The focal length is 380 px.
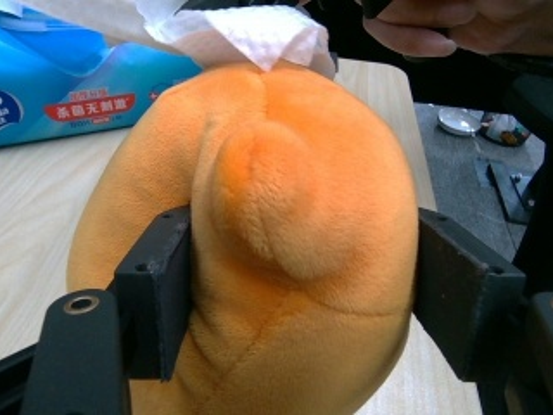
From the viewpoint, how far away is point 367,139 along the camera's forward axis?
0.085 m

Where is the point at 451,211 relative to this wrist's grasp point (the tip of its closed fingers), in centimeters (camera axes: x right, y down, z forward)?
(54.6, 0.6, 108.4)

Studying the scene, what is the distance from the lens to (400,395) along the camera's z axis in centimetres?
16.3

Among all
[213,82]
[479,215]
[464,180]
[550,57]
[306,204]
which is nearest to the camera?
[306,204]

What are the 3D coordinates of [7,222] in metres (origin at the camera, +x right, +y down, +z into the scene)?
(-0.159, 0.009, 0.216)

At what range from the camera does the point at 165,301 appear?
0.228 ft

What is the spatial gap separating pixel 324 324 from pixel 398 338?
0.019 m

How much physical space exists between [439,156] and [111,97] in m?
1.346

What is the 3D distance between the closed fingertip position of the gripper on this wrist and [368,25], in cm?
13.7

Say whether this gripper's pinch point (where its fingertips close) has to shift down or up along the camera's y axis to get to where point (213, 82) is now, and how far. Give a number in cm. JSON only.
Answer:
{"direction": "up", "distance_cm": 4.0}

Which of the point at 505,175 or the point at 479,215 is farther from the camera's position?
the point at 505,175

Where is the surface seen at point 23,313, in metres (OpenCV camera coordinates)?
(-0.122, 0.051, 0.176)

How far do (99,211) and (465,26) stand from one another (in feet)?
0.624

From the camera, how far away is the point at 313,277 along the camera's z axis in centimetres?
7.6

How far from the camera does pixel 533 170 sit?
1.371 m

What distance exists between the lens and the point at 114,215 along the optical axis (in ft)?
0.305

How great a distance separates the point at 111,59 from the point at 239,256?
0.232 metres

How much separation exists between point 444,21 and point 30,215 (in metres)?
0.249

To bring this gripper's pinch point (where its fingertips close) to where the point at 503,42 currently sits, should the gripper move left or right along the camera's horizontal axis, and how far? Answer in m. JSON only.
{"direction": "right", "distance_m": 0.114}

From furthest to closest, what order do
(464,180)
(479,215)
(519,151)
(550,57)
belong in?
(519,151), (464,180), (479,215), (550,57)

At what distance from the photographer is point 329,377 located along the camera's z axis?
0.079m

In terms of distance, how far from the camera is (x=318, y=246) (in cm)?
7.4

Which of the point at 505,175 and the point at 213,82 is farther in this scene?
the point at 505,175

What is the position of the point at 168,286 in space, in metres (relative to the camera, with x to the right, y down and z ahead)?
(-0.021, 0.015, 0.071)

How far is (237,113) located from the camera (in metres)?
0.088

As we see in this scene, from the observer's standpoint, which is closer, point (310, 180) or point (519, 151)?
point (310, 180)

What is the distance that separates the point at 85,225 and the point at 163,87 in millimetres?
206
